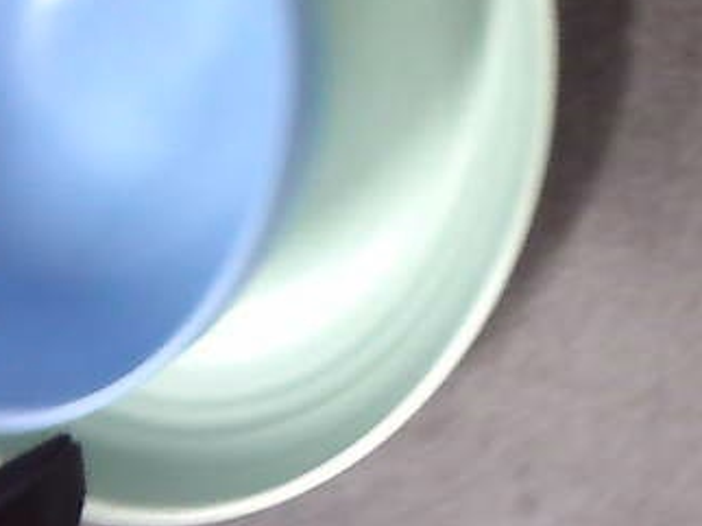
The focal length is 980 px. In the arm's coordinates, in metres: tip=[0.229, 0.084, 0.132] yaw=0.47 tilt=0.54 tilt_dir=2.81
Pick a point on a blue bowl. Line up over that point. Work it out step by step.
Blue bowl: at (20, 88)
Spot straight below the gripper: (622, 368)
Offset right in the image ≈ -0.151 m
Offset up in the image ≈ 0.065 m
Image right, in the arm's axes = (cos(yaw), sin(yaw)) = (cos(0.47), sin(0.47)) = (0.892, 0.453)
Image up, in the arm's axes = (-sin(yaw), cos(yaw)) = (-0.453, 0.892)
Move = offset right × image right + offset up × image up = -0.151 × (0.892, 0.453) + 0.065 × (-0.453, 0.892) = (-0.164, -0.010) m
New position = tip + move = (0.229, 0.084) + (-0.164, -0.010) = (0.065, 0.074) m
Length of the move = √((-0.164)² + (-0.010)²) = 0.164 m
Lined up already (within 0.02 m)? 0.164 ≥ 0.02, so no
